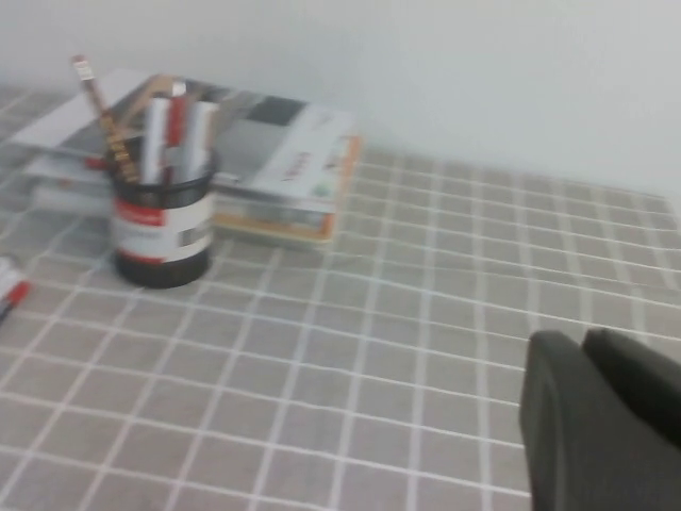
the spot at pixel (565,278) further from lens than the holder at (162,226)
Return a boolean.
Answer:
true
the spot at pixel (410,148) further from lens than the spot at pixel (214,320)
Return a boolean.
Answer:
true
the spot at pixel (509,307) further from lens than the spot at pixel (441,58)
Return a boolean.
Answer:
false
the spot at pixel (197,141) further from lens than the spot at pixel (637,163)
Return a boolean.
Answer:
false
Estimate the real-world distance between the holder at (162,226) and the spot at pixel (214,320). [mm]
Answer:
approx. 86 mm
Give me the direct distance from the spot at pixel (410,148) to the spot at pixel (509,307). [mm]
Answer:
approx. 306 mm
